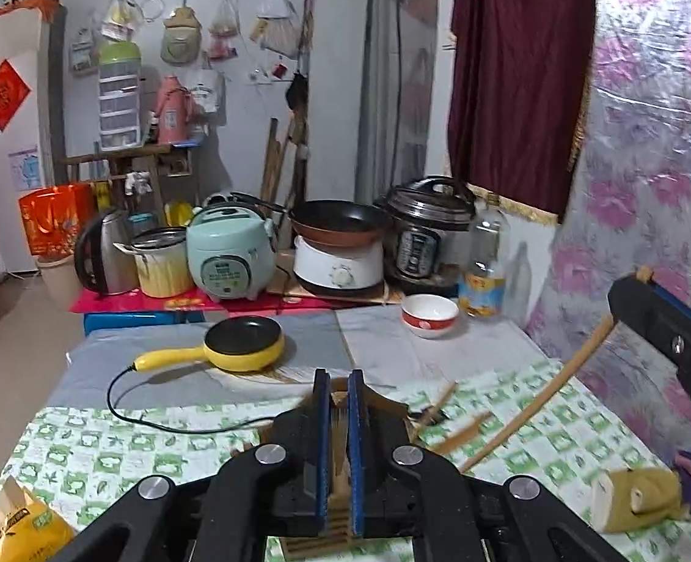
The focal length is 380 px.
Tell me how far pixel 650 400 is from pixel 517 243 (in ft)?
1.740

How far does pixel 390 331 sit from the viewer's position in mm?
796

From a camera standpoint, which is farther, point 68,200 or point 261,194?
point 261,194

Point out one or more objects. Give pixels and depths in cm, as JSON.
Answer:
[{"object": "bowl", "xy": [429, 312], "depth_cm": 77.2}, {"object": "pressure cooker", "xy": [429, 238], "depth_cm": 89.7}, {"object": "tablecloth", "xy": [570, 439], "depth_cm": 46.5}, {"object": "maroon curtain", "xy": [518, 48], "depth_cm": 74.2}]

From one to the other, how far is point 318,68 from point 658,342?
7.331 feet

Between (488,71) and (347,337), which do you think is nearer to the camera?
(347,337)

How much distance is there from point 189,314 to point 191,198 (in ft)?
4.736

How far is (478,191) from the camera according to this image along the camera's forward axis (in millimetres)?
1017

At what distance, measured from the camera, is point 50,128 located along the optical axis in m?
1.611

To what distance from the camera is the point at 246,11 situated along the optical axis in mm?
1793

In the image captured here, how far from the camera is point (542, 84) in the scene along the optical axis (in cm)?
68.0

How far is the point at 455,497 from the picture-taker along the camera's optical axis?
0.202ft

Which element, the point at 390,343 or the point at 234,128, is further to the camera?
the point at 234,128

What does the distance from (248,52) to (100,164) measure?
1106mm

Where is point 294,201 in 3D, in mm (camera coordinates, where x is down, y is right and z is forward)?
(-502, -319, 2326)

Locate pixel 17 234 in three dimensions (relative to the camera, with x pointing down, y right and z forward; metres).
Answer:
(-0.313, -2.117, 1.728)

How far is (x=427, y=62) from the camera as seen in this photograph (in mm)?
2130

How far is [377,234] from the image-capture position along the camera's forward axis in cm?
87.5
